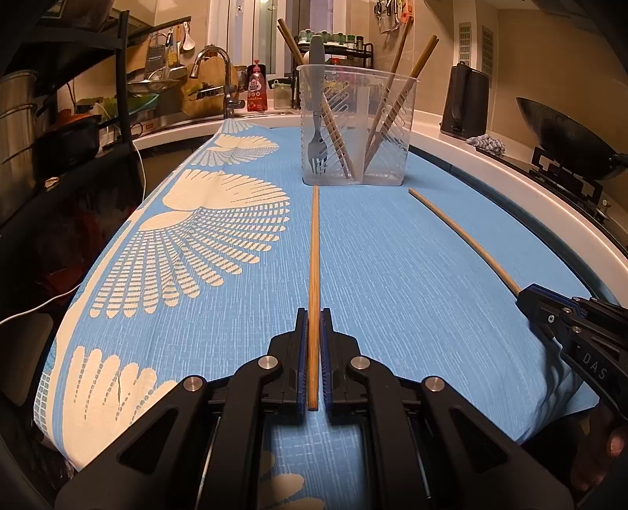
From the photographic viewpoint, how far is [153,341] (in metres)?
0.106

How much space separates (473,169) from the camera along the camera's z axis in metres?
0.341

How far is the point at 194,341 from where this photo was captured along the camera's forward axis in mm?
113

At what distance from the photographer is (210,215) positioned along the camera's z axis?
0.721 ft

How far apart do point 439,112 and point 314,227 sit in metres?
1.009

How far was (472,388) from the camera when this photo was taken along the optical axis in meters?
0.089

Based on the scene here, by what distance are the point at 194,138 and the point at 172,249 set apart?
638mm

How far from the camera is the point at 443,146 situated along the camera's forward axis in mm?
407

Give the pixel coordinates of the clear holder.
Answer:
(353, 125)

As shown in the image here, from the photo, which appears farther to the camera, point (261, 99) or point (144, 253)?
point (261, 99)

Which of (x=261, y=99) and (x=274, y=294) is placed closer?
(x=274, y=294)

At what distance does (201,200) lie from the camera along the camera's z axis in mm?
244

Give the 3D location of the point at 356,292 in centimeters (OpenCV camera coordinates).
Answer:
(2.7, 2.3, 14.9)

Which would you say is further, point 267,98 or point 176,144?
point 267,98

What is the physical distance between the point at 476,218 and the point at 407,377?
0.238 metres

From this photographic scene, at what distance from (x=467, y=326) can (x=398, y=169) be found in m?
0.242

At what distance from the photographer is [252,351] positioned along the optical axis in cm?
11.3

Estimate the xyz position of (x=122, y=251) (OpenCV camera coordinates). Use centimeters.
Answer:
(-16.4, -0.4, 15.7)
